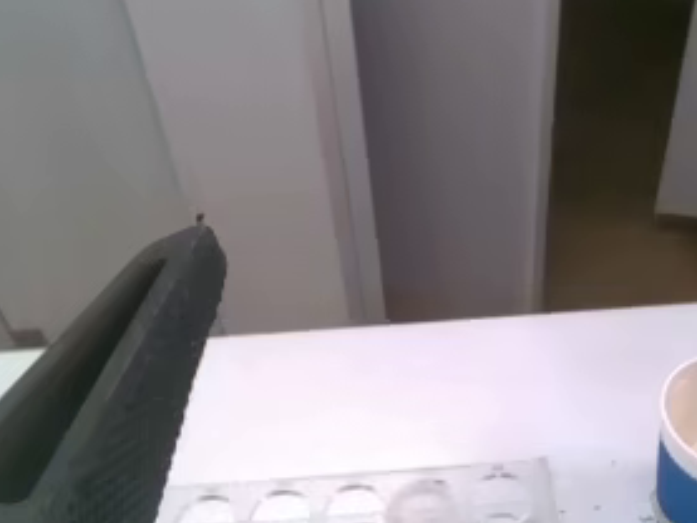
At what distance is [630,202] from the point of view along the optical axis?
173.5 cm

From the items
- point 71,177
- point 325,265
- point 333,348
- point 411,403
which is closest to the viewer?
point 411,403

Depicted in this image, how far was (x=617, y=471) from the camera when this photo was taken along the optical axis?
0.468 metres

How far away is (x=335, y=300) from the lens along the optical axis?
4.010 feet

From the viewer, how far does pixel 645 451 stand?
47.6 cm

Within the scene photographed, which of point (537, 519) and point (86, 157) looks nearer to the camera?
point (537, 519)

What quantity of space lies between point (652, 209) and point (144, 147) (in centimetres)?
104.5

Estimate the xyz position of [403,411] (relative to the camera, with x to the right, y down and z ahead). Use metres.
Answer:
(0.037, 0.097, 0.527)

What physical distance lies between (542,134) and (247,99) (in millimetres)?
403

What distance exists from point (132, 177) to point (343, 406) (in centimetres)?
94.0

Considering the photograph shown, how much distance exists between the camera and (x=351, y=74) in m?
0.981

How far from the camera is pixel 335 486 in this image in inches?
16.40

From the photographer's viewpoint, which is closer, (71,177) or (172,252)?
(172,252)

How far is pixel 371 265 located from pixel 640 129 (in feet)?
3.422

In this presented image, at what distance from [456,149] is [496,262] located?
0.216 m

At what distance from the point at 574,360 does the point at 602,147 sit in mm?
1466

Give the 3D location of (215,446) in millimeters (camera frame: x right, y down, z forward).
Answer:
(-82, 117, 526)

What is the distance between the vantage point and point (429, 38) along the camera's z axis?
43.90 inches

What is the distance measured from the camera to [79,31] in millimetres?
1221

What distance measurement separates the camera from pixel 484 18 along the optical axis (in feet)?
3.469

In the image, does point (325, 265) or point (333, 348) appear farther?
point (325, 265)

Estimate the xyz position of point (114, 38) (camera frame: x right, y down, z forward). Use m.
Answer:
(-0.323, -0.313, 1.222)

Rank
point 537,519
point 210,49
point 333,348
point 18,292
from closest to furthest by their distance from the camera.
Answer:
point 537,519 → point 333,348 → point 210,49 → point 18,292
